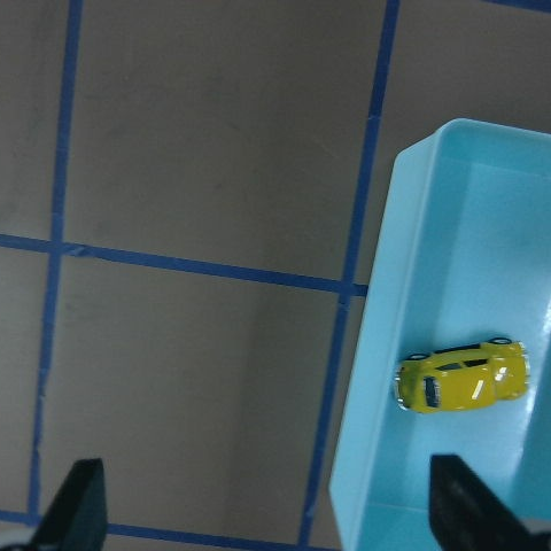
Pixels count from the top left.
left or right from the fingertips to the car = right
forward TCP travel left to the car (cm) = 25
